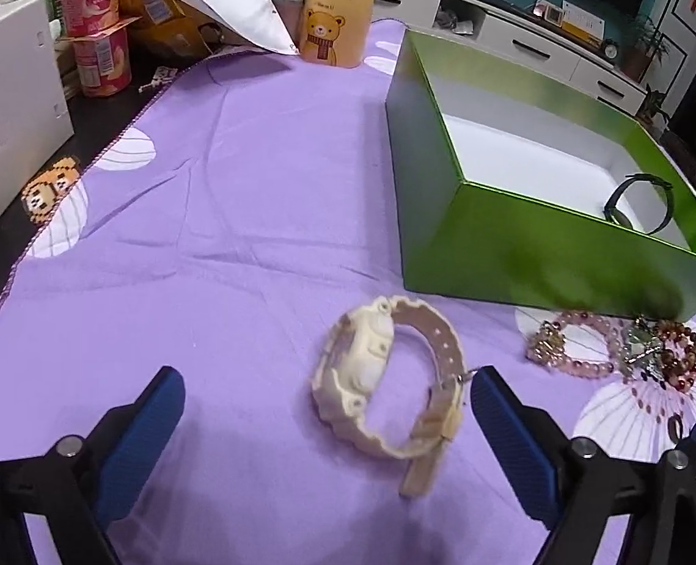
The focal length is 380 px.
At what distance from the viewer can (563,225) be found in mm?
145

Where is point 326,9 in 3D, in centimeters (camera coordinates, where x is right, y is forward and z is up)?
(-1.7, 28.6, 25.7)

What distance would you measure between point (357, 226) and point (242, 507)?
0.502 ft

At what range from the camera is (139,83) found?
0.875 ft

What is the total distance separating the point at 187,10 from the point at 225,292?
0.259 meters

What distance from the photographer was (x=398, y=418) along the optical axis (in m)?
0.151

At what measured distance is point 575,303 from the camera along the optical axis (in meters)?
0.197

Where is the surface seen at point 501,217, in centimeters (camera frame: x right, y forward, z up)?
(6.4, 14.4, 2.6)

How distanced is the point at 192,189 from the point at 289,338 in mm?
109

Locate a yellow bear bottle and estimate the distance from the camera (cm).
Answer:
(338,12), 28.7 cm

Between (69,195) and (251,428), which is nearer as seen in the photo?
(251,428)

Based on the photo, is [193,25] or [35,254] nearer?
[35,254]

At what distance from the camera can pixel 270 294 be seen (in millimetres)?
173

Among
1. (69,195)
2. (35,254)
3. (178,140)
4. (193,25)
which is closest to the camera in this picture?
(35,254)

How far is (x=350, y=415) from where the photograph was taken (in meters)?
0.120

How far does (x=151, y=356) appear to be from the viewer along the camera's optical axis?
0.143 meters

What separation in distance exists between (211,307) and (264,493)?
3.35 inches

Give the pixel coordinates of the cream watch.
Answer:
(390,377)

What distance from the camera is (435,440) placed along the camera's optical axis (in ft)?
0.430
